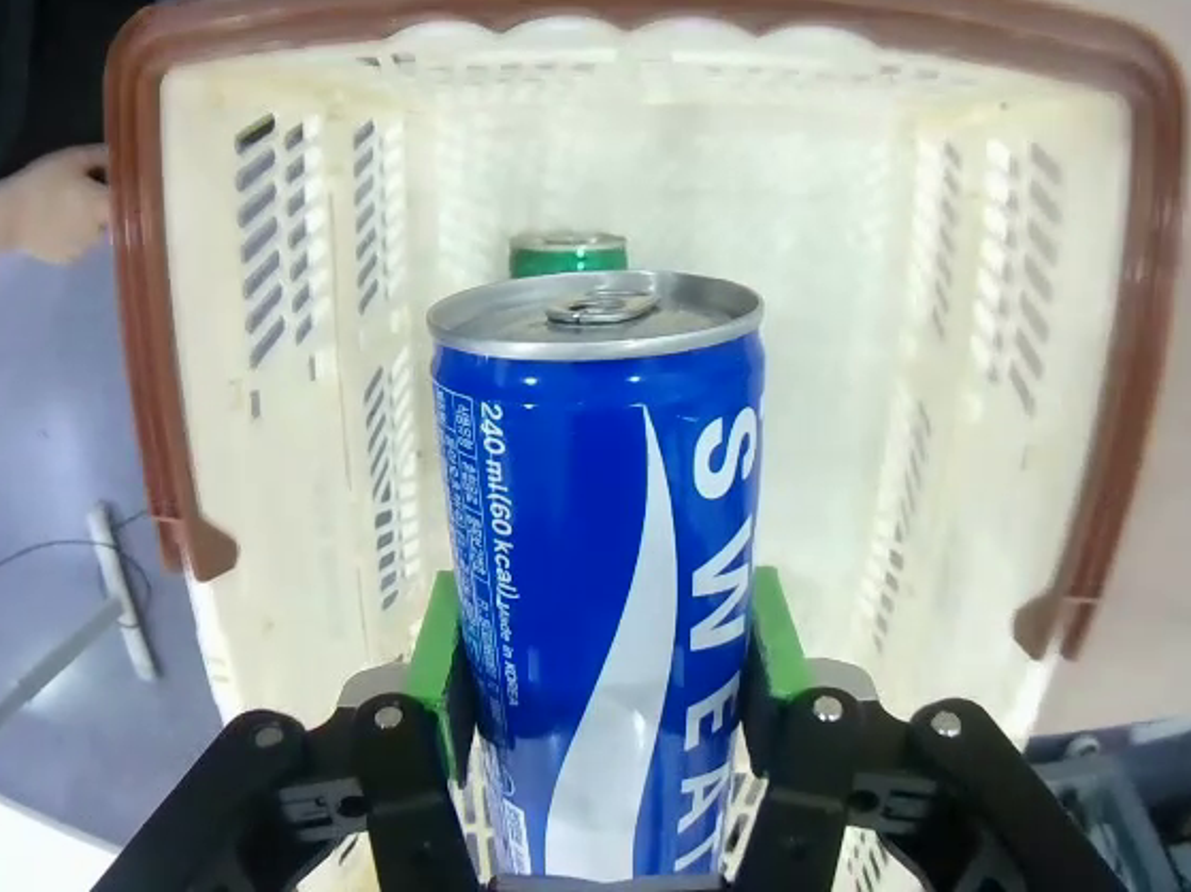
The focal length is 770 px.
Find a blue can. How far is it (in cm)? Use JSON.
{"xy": [595, 552], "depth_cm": 10.0}
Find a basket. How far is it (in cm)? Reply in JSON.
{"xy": [131, 296], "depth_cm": 17.6}
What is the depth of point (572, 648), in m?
0.105
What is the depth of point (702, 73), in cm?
26.0
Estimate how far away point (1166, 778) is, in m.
1.206
